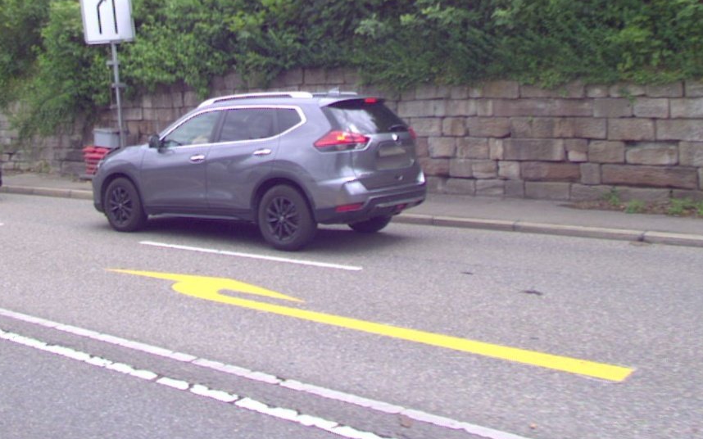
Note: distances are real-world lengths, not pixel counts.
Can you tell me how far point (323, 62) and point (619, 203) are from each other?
16.2 feet

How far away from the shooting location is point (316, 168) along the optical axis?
851 centimetres

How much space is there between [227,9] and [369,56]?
9.45ft

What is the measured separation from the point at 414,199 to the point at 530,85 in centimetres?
358

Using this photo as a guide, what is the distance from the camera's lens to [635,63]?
34.8ft

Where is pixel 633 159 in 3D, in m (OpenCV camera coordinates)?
(3.56, -0.78, 11.06)

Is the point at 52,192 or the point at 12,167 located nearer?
the point at 52,192

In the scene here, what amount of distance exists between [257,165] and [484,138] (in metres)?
4.39

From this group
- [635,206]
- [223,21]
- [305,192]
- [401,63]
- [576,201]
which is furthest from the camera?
[223,21]

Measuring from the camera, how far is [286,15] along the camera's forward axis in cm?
1344

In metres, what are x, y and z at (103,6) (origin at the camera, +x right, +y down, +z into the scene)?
(-4.84, -4.03, 15.23)

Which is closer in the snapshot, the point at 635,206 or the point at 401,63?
the point at 635,206

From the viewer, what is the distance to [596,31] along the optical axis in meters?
11.0

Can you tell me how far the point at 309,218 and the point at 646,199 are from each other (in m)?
4.80

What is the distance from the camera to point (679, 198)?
10892 mm

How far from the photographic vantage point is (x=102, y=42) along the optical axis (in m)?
15.2

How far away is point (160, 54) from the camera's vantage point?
15290 millimetres

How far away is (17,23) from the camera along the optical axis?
18495 mm

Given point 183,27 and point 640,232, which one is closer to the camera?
point 640,232

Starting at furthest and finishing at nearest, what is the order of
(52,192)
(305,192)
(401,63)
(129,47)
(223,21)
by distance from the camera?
1. (129,47)
2. (52,192)
3. (223,21)
4. (401,63)
5. (305,192)

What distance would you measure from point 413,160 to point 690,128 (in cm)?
381

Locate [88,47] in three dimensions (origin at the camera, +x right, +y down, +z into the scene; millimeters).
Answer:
(-5541, -3481, 16430)

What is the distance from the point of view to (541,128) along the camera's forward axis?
11.6 metres
